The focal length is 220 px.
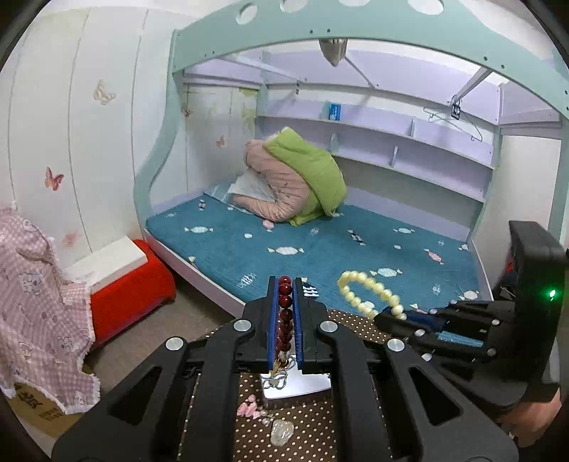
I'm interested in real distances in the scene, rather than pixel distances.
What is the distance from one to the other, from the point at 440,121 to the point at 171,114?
174.6 cm

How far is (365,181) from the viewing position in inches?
60.05

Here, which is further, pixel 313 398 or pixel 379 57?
pixel 379 57

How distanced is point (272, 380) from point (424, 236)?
4.752 ft

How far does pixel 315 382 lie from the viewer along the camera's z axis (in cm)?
22.1

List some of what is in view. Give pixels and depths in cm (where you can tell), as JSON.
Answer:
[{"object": "dark red bead bracelet", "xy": [285, 320]}, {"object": "white tray", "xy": [299, 386], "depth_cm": 21.6}]

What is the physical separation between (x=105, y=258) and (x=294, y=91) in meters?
1.79

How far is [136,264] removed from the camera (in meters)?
0.93

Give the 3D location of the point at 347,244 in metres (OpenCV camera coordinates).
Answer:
(0.347, 0.085, 1.161)

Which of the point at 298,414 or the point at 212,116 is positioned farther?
the point at 212,116

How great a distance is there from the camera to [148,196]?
1163mm

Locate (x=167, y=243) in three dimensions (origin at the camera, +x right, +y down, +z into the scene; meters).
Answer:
(-0.633, 0.080, 1.054)

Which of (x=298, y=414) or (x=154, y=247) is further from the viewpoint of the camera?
(x=154, y=247)

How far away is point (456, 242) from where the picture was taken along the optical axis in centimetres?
121.5

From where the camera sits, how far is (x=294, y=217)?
1318 millimetres

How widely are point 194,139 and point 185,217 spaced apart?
55.7cm

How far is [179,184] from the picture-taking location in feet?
4.46

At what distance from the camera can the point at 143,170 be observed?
108.1cm
